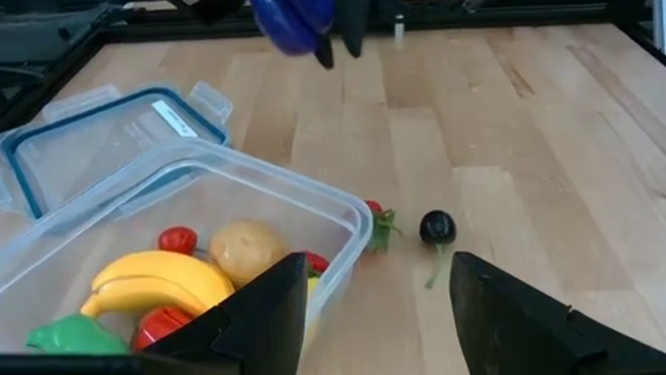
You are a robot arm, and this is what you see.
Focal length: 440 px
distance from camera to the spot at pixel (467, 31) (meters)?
The spot at pixel (467, 31) sits about 0.595 m away.
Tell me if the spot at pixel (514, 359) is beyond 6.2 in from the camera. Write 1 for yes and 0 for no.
0
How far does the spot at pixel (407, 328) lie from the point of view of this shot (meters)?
About 0.258 m from the camera.
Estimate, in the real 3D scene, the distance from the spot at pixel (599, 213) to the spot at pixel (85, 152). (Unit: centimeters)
My estimate is 44.6 cm.
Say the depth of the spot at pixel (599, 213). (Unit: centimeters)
That's 32.2 cm.
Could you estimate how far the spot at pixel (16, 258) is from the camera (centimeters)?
Close to 28.3 cm.
